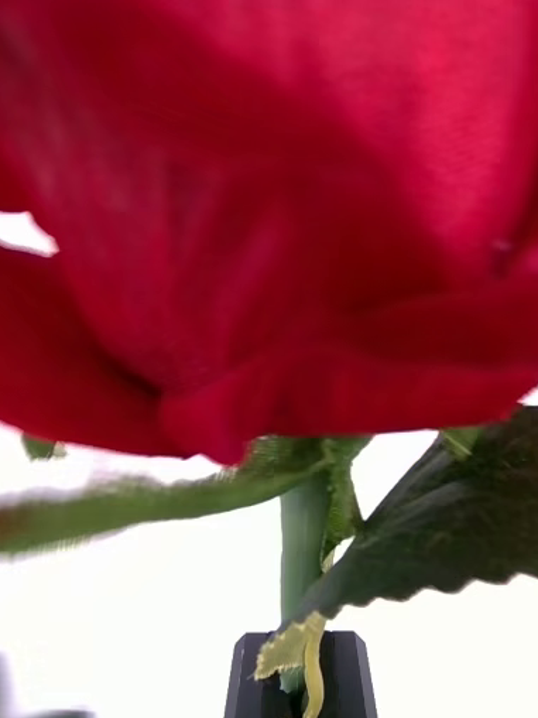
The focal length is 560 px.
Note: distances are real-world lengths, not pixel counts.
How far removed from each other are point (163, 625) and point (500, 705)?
0.187 m

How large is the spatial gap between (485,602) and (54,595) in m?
0.214

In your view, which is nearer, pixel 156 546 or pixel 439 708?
pixel 156 546

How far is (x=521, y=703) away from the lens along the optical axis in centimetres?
28.8

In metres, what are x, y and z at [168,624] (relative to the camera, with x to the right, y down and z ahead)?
(-0.048, 0.127, 0.263)

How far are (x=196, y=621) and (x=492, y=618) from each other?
152mm

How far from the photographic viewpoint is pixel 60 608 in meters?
0.260

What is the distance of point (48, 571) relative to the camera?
10.13 inches

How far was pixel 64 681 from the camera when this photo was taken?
265 mm

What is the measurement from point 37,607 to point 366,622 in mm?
158

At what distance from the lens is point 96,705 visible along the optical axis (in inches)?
10.52

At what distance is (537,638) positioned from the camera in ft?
0.933

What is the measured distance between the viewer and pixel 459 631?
0.279 metres

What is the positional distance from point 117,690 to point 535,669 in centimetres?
21.8

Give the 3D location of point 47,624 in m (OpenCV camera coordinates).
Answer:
(-0.104, 0.125, 0.260)

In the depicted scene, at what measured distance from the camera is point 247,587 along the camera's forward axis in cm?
26.3

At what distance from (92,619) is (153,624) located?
0.029 metres

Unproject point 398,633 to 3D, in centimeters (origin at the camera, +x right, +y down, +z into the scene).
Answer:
(6.6, 14.0, 27.5)

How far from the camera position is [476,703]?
0.937ft

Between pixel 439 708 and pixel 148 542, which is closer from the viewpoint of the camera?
pixel 148 542
